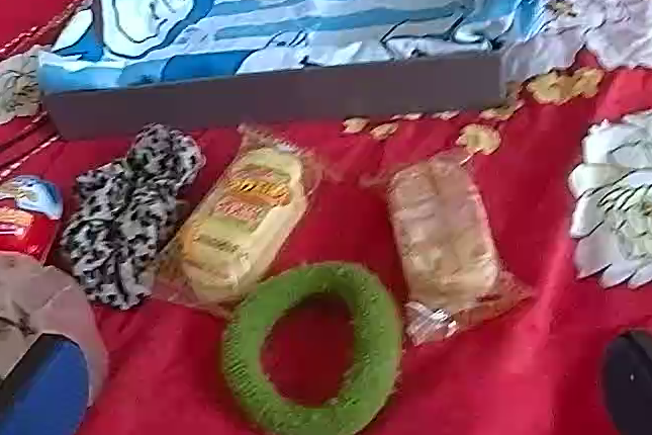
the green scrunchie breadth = 7.4 cm
